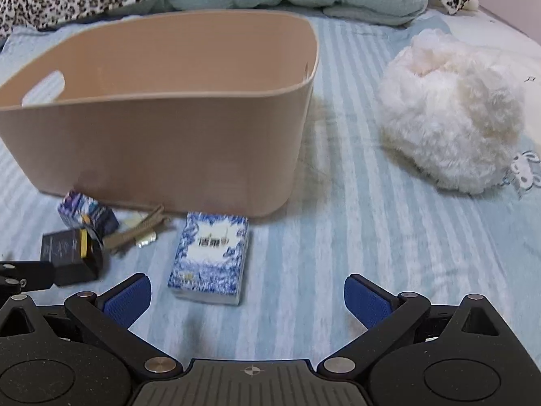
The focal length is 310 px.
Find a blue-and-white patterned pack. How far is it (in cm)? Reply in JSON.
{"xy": [210, 256], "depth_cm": 20.0}
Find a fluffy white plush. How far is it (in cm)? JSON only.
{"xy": [452, 111], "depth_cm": 22.4}
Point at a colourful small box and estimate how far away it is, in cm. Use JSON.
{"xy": [85, 212], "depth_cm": 21.8}
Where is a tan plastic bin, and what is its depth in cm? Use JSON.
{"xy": [156, 133], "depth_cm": 17.0}
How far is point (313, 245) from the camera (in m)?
0.226
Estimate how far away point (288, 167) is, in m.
0.205
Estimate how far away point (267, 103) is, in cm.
15.2
